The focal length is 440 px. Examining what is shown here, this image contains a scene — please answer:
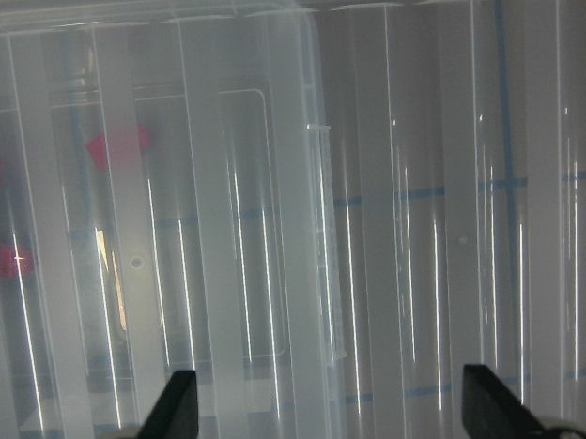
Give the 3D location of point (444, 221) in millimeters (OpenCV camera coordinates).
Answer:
(177, 3, 509)

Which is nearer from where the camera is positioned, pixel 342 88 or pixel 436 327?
pixel 342 88

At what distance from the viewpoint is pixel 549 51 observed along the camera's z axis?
1.601ft

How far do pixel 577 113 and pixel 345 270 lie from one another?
0.321m

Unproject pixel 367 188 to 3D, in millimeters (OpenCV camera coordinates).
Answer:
(86, -36, 503)

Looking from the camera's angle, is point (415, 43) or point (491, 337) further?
point (491, 337)

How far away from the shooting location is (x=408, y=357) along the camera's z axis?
526 mm

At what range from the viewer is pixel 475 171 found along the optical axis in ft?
1.648

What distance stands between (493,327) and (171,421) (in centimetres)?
49.7

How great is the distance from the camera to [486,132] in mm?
498

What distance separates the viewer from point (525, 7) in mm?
483

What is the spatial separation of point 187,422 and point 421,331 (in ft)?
1.437

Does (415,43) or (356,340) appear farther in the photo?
(356,340)

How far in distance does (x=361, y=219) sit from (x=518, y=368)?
10.55 inches

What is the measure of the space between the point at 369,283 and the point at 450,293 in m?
0.097

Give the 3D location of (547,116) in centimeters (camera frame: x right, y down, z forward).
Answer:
(29.1, -11.8, 49.6)

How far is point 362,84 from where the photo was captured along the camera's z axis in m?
0.490

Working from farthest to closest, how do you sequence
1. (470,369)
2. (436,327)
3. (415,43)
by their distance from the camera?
(436,327), (415,43), (470,369)

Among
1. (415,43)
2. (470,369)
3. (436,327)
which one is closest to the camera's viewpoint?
(470,369)

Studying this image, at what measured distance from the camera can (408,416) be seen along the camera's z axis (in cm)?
53.4

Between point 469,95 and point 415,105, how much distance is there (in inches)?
2.43

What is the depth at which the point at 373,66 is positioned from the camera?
488mm

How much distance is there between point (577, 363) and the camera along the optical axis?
1.735 feet
